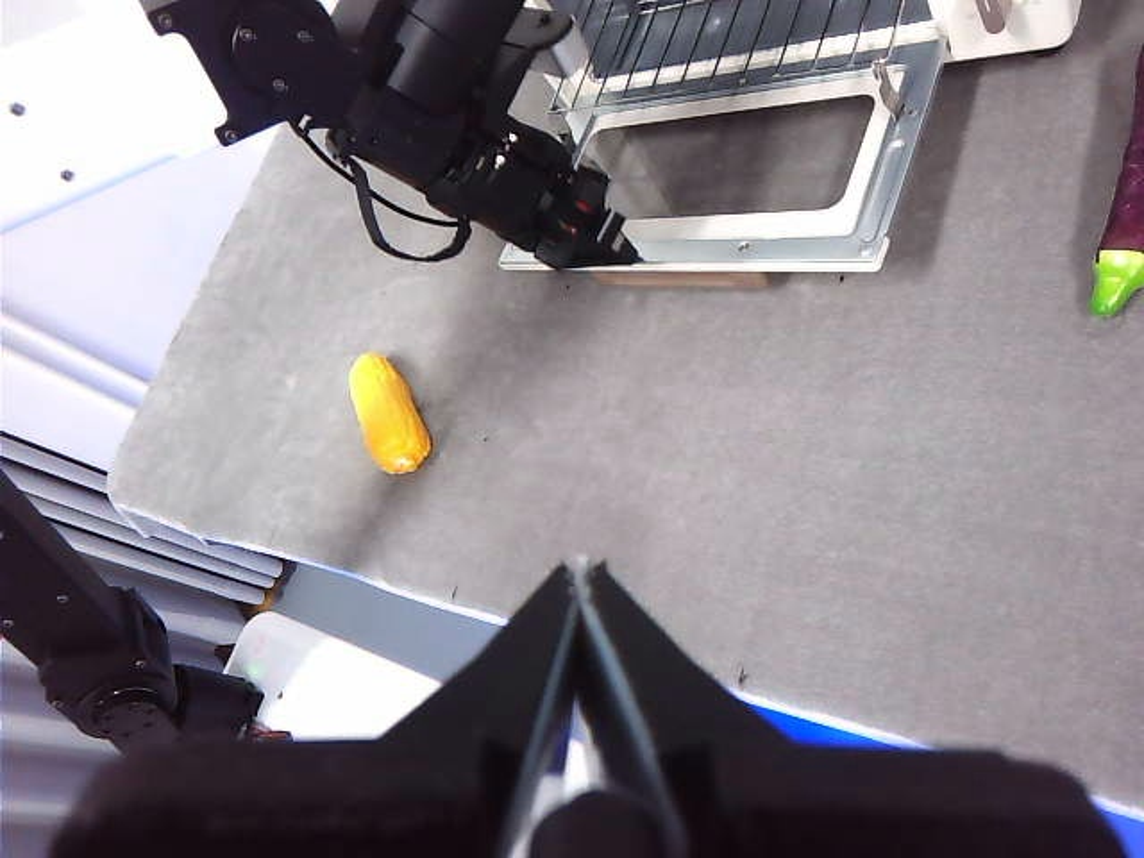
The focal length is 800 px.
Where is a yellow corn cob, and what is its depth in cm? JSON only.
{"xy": [395, 433], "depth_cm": 60.8}
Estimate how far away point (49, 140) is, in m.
0.348
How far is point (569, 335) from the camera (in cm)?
60.4
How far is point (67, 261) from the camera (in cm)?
136.3
